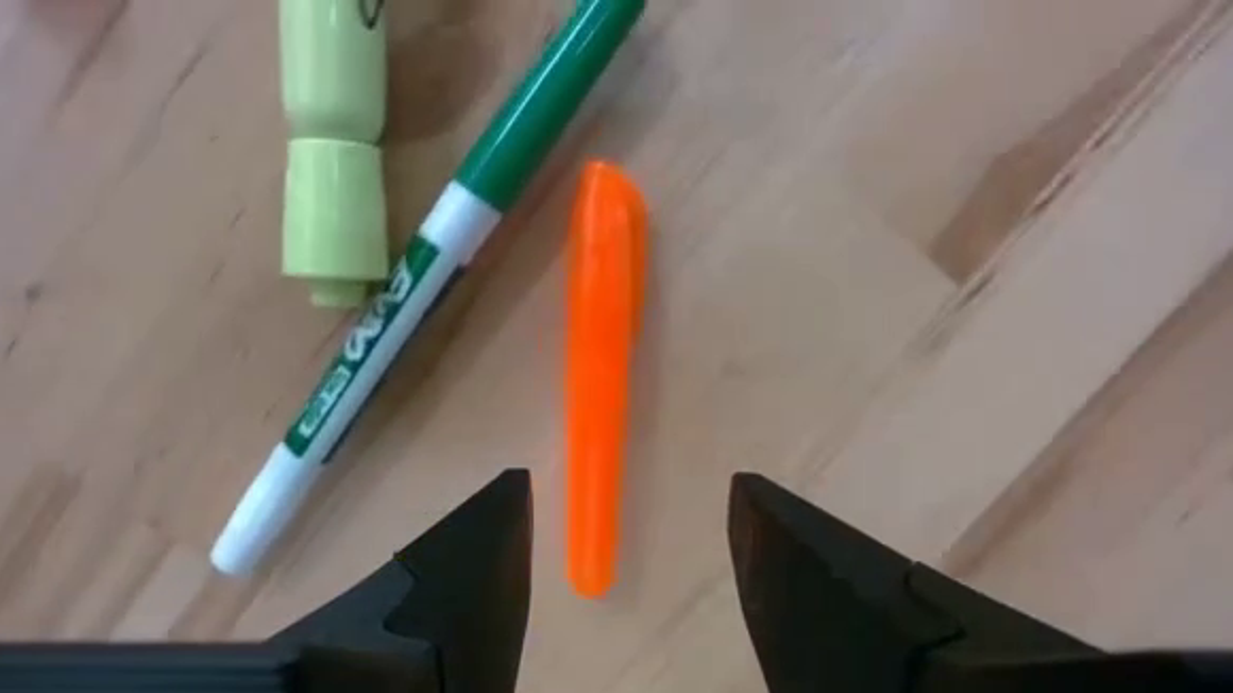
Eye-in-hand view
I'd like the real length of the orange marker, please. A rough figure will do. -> Approximately 4 in
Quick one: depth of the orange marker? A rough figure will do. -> Approximately 5 in
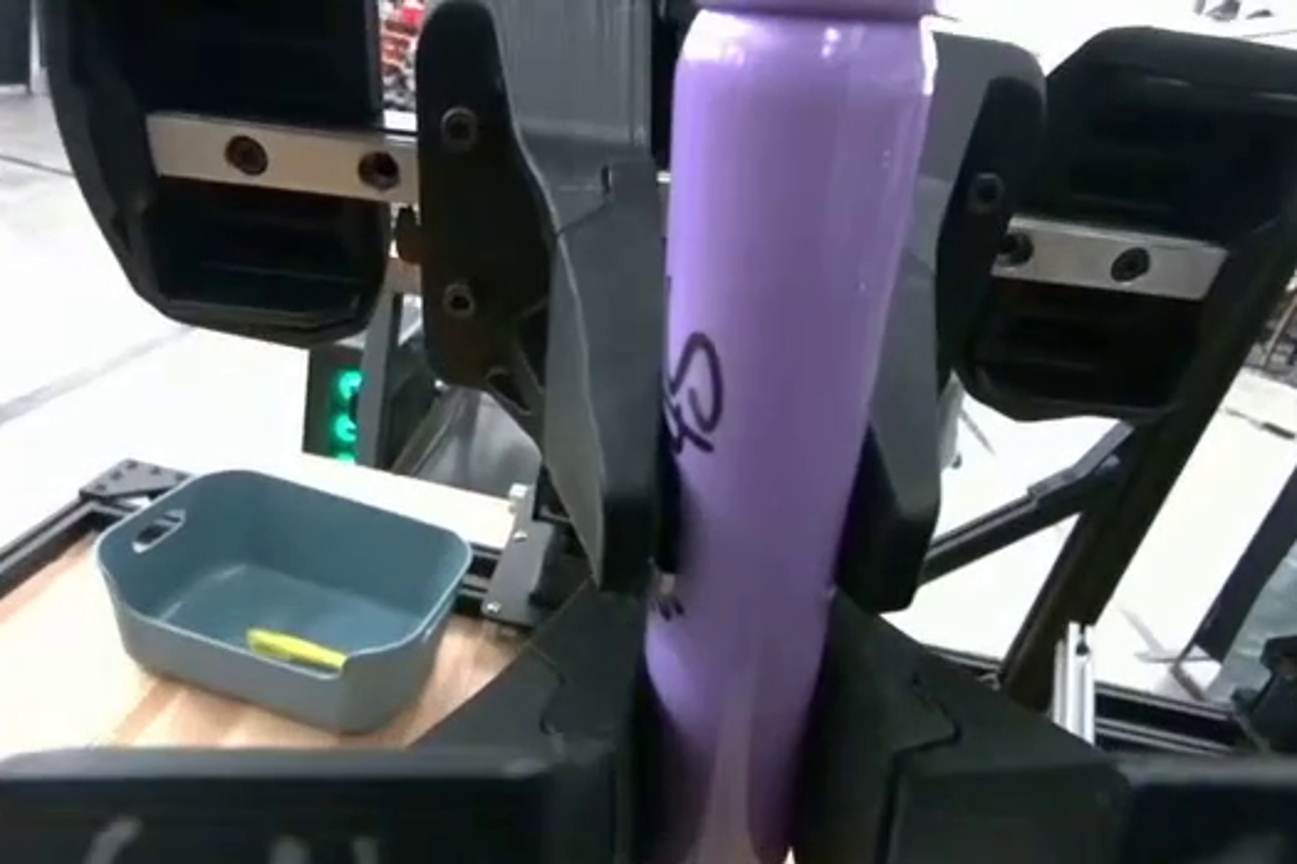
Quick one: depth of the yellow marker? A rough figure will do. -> Approximately 21 in
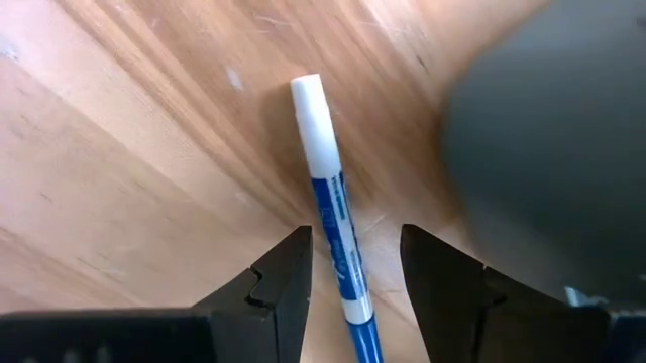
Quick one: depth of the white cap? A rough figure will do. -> Approximately 4 in
